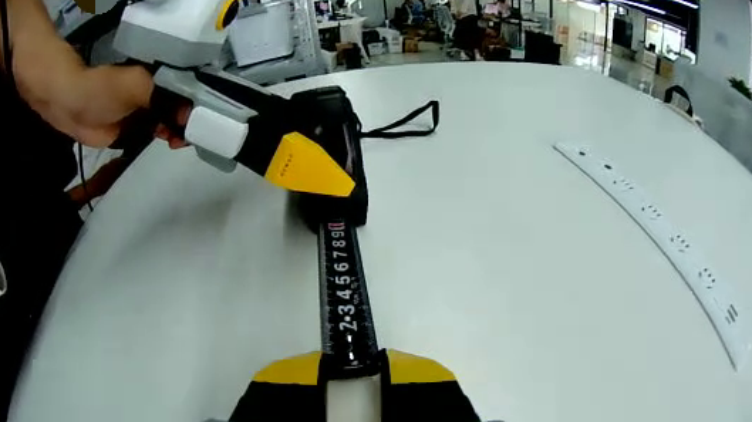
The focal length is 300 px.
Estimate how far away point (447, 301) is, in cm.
15.0
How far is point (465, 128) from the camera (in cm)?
31.5
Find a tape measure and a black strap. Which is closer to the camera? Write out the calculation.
Tape measure: pixel (348, 334), depth ≈ 12.3 cm
Black strap: pixel (381, 132), depth ≈ 31.2 cm
Depths: 12.3 < 31.2
Closer: tape measure
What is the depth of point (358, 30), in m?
3.818
